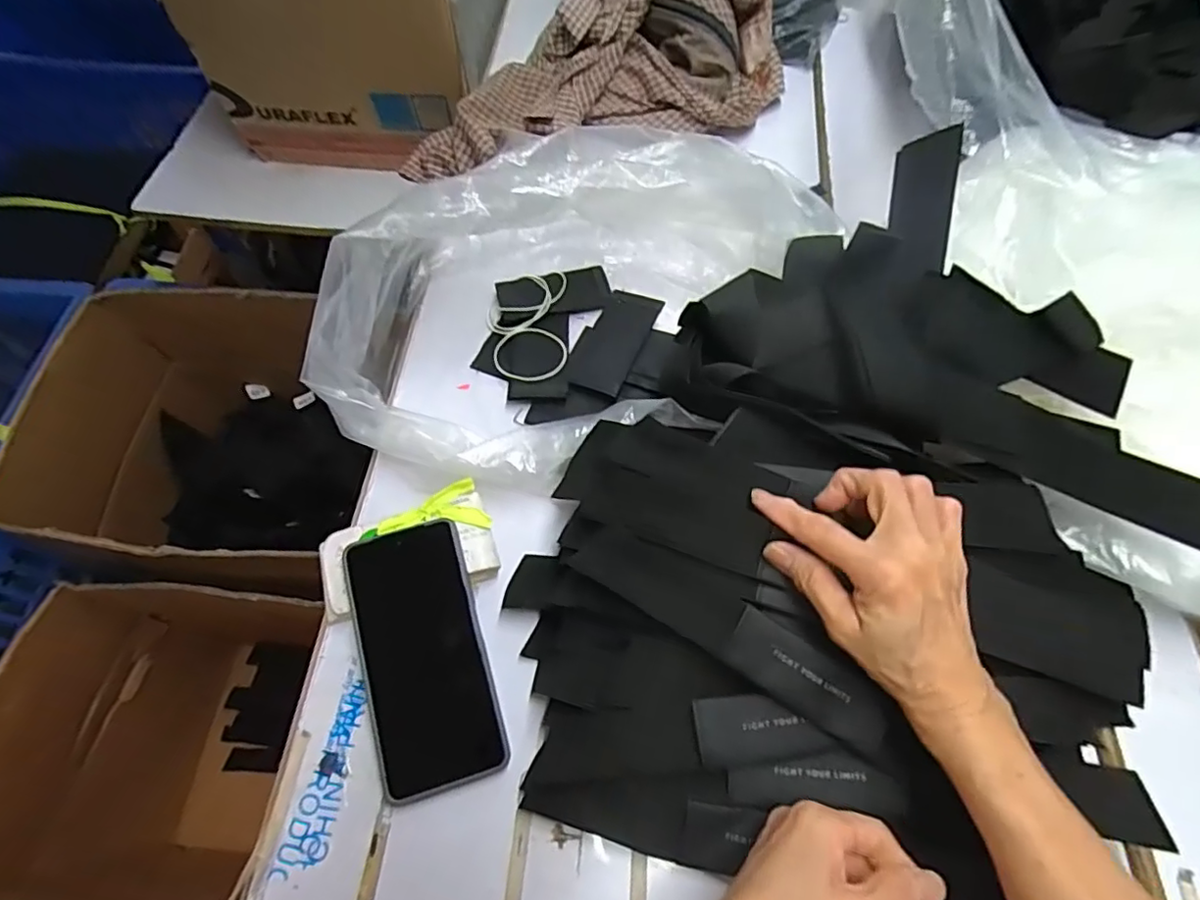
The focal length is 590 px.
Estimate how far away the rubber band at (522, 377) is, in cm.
51.4
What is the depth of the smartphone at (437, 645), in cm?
38.9
